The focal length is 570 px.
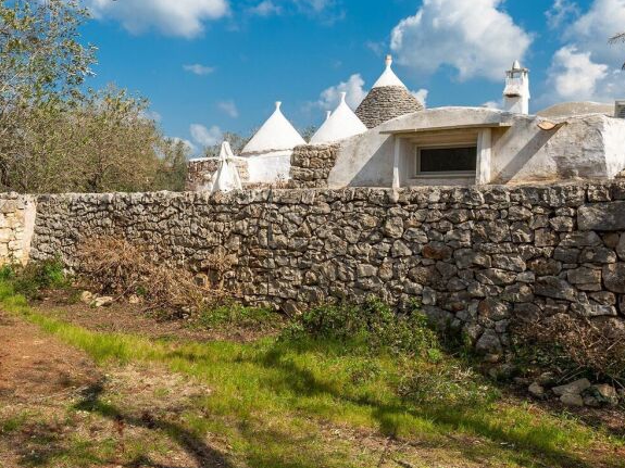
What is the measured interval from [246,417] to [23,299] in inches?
278

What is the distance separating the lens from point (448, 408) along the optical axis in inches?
250

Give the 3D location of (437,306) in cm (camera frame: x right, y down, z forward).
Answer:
(157, 96, 822)

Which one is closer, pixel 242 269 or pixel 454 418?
pixel 454 418

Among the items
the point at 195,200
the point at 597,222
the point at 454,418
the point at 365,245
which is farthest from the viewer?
the point at 195,200

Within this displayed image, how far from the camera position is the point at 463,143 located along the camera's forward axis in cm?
1155

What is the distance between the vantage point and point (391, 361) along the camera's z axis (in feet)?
25.0

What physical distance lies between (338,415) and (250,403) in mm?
910

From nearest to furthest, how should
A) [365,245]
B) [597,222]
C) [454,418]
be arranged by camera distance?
[454,418], [597,222], [365,245]

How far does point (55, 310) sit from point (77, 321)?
1.13m

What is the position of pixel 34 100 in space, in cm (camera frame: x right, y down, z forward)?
(-360, -173, 674)

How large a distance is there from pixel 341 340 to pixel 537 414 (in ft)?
8.55

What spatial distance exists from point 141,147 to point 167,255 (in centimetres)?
1729

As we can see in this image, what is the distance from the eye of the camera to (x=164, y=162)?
1245 inches

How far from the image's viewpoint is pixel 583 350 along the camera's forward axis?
279 inches

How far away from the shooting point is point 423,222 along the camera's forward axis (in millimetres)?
8340

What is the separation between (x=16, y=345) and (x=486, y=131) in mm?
8721

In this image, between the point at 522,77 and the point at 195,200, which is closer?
the point at 195,200

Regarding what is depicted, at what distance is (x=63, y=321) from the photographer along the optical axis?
917cm

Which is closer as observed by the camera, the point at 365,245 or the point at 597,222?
the point at 597,222

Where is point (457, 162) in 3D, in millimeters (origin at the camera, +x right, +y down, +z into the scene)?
(2641, -1417, 11777)

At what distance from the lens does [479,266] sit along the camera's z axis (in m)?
7.96

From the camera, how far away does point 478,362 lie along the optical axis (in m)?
7.62
